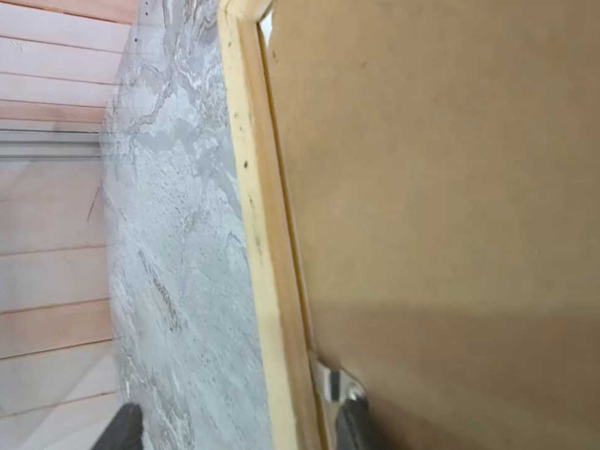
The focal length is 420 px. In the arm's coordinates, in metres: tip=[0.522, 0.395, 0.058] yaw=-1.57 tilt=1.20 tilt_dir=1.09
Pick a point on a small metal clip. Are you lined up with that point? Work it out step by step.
Small metal clip: at (336, 379)
Spot straight below the gripper: (310, 405)
Offset right in the picture ≈ 0.004 m
Offset up in the picture ≈ 0.007 m
Picture right, in the arm's axes = (cos(yaw), sin(yaw)) = (cos(-1.57), sin(-1.57)) = (0.001, -1.000)
Picture up, in the arm's axes = (-sin(yaw), cos(yaw)) = (1.000, 0.001)
Move = offset right × picture right + offset up × picture up = 0.004 × (0.001, -1.000) + 0.007 × (1.000, 0.001) = (0.007, -0.004) m
Target = tip + move = (0.522, 0.395) + (0.007, -0.004) = (0.529, 0.391) m
Length of the move = √(0.007² + (-0.004)²) = 0.008 m
Lined up (within 0.02 m)? 0.008 < 0.02, so yes
